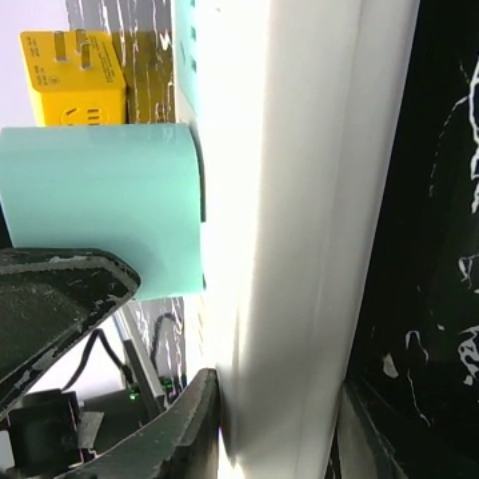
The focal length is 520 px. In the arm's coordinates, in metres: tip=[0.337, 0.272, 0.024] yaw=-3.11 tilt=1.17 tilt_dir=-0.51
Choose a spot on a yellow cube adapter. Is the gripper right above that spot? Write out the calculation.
Yellow cube adapter: pixel (78, 88)
Where the gripper would land: (339, 365)
Gap right in the picture ≈ -0.272 m
Gap up in the picture ≈ 0.086 m
Picture right, in the arm's axes = (cos(yaw), sin(yaw)) = (cos(-3.11), sin(-3.11)) = (-1.000, -0.032)
Picture up, in the arm's axes = (-sin(yaw), cos(yaw)) = (0.032, -1.000)
Move = gap right × picture right + gap up × picture up = -0.272 × (-1.000, -0.032) + 0.086 × (0.032, -1.000) = (0.275, -0.077) m
Target = tip + move = (0.337, 0.272) + (0.275, -0.077) = (0.612, 0.195) m
Length of the move = √(0.275² + (-0.077)²) = 0.286 m
Lined up (within 0.02 m)? 0.286 ≥ 0.02, so no
